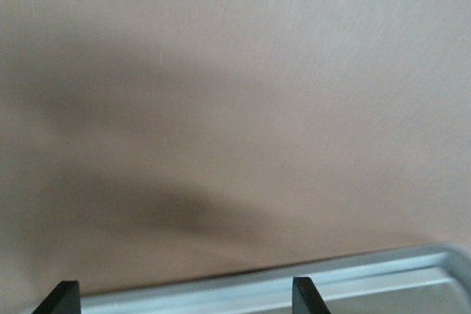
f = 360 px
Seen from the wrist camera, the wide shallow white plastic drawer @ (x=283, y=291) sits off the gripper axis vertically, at 2.8 centimeters down.
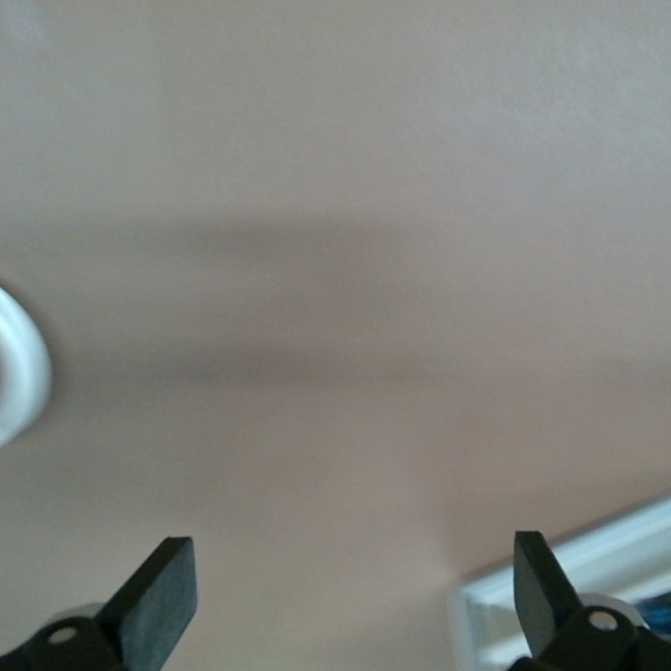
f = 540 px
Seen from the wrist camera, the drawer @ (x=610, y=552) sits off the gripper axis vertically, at 14.9 centimeters down.
